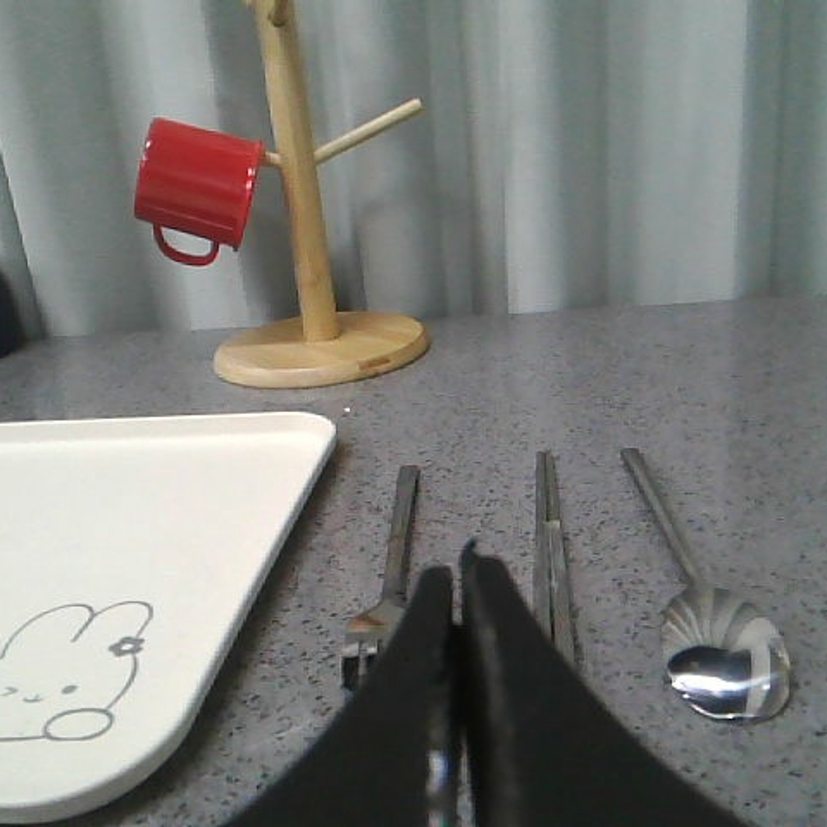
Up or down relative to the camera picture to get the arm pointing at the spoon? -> Down, in the image.
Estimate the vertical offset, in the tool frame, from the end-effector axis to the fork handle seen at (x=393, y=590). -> Go 107mm down.
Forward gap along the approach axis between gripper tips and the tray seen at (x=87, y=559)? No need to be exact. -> 206mm or so.
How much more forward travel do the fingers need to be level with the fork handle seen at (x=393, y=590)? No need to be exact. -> I'd say 169mm.
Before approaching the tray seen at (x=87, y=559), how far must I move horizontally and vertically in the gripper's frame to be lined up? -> You'd move 153mm left and 116mm down.
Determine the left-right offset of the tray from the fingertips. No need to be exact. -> About 153mm left.
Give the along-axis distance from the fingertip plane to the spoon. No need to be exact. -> Still 111mm.
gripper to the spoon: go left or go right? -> right
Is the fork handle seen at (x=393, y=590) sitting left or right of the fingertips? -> The answer is left.
